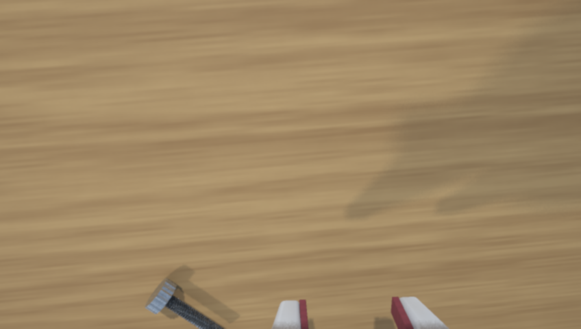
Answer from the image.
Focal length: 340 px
Query: My hand camera: how far up or down to the bolt from my aim? Answer in a sentence.
Result: Shift 0.02 meters down to line up.
Query: Tell me how far the end effector's fingertips are from the spot at pixel (507, 304). Answer in a sentence.
Result: That's about 0.11 meters.
Query: How much reach is still needed along the approach axis to get level with the bolt? Tell me briefly.
Result: About 0.03 meters, forward only.
Query: Must the jaws be moved left so they line up with the bolt? Yes or no?
Result: yes
Query: So how far away from us is the spot at pixel (277, 55) in this picture? Tell me briefly.
Result: Maybe 0.13 meters.
Query: Up or down, and how much, to bring the fingers in line with the spot at pixel (339, 206) in the wrist camera picture? Answer in a sentence.
Result: I'd say 0.02 meters up.
Query: The spot at pixel (339, 206): how far in front of the fingers, along the direction the hand points? Tell me briefly.
Result: 0.04 meters.
Query: Compared with the jaws, is the spot at pixel (277, 55) on the left or the right? Tell me briefly.
Result: Left for the spot at pixel (277, 55).
